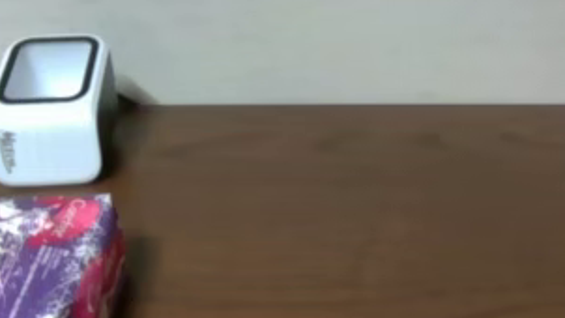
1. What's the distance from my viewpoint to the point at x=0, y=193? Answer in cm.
about 48.2 cm
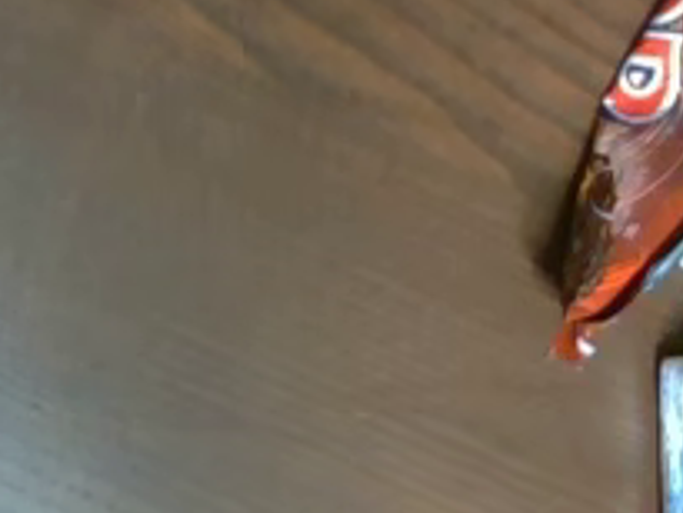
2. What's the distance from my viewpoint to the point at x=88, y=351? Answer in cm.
about 31.9 cm
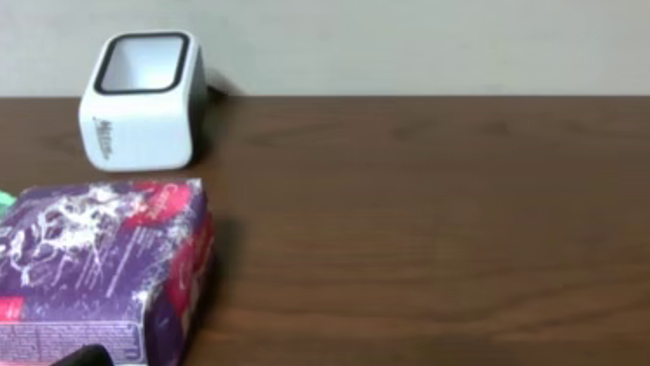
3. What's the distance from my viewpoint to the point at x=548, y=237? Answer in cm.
about 38.0 cm
